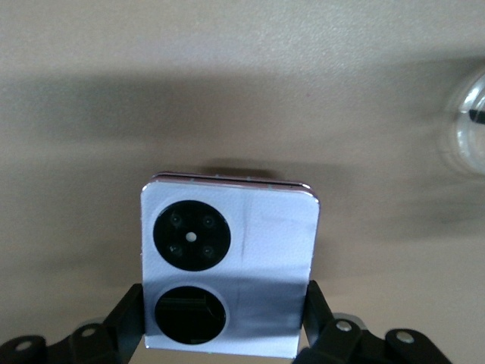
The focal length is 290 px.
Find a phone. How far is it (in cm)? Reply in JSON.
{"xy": [228, 242], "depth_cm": 11.8}
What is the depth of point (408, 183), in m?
0.15
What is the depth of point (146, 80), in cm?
13.0
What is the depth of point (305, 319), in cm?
13.8
